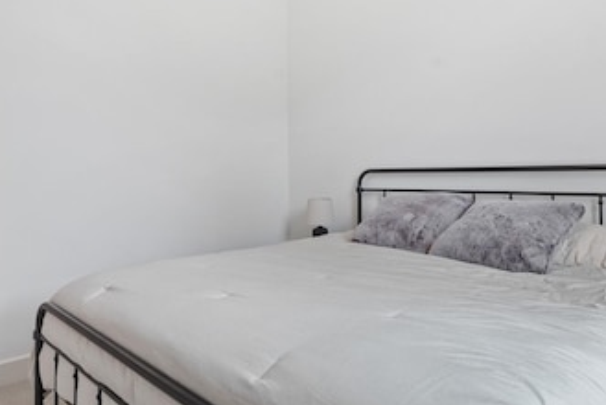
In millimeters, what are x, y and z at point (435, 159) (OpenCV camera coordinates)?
(787, -268, 3001)

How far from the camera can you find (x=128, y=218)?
3.00 metres

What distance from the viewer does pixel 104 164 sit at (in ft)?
9.42

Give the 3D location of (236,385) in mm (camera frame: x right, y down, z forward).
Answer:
(-133, 357, 1013)

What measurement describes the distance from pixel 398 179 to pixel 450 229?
3.02ft

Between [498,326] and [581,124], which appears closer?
[498,326]

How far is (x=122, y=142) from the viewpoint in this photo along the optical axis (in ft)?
9.68

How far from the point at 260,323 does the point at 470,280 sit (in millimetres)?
901

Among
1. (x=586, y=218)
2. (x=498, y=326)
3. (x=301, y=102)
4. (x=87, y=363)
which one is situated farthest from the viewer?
(x=301, y=102)

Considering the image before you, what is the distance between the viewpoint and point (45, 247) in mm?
2661

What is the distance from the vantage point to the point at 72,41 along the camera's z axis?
8.86ft

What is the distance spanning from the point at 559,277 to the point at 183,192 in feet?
7.36

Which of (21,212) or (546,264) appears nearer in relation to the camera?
(546,264)

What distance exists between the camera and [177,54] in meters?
3.20

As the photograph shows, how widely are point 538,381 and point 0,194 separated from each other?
2527 millimetres

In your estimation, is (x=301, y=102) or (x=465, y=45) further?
(x=301, y=102)

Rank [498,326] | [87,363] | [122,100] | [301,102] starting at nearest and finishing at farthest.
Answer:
[498,326]
[87,363]
[122,100]
[301,102]

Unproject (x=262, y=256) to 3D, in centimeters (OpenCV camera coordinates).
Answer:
(-18, 23, 219)

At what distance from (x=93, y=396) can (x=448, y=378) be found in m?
1.18

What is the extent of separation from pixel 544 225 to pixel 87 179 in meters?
2.33

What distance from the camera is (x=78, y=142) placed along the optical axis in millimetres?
2756

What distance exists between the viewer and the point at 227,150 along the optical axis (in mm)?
3540

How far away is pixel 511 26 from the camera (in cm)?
263
